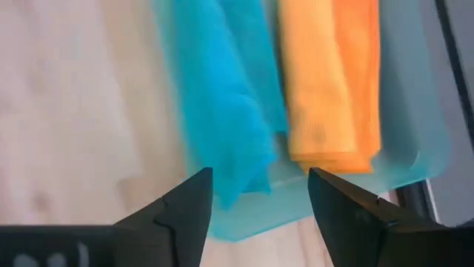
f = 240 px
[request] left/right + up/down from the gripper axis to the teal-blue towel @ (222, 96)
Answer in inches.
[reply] Left: 0.8 in; up: 1.0 in.
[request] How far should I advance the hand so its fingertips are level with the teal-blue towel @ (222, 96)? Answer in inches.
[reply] 2.2 in.
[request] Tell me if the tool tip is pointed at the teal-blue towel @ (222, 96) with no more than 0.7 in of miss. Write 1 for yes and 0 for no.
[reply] 0
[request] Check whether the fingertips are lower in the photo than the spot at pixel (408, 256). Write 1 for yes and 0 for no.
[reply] 0.
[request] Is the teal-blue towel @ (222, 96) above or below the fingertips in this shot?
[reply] Above.
